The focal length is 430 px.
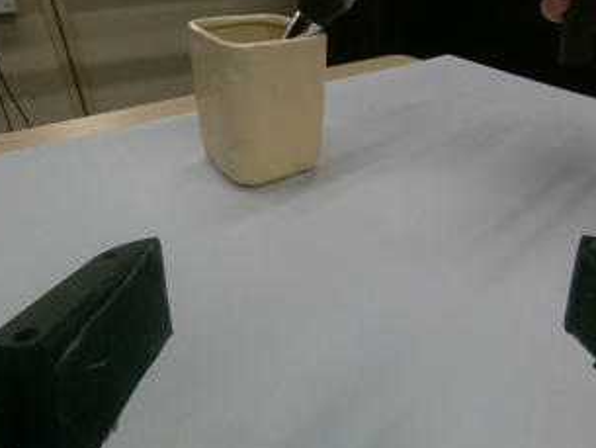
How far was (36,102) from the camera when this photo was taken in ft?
4.368

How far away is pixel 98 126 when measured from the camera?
1.547ft

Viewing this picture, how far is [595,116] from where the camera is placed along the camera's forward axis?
0.479 metres

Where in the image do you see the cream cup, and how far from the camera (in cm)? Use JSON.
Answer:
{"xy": [258, 94], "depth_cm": 28.9}

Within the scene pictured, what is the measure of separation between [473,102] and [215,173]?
336 millimetres

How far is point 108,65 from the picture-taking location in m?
1.431

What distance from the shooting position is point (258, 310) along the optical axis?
0.236 m

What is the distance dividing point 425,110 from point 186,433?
1.372 feet

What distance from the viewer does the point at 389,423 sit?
0.602 feet

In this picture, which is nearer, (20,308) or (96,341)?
(96,341)

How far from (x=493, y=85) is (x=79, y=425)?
0.620m

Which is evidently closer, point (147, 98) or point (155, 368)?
point (155, 368)

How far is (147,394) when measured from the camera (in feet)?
0.641

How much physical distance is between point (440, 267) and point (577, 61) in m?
0.200

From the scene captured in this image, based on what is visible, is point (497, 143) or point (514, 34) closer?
point (497, 143)

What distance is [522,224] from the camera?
304 mm

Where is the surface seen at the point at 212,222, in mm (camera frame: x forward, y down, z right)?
(302, -1, -59)

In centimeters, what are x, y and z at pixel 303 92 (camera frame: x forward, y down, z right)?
(30.7, -9.5, 0.5)
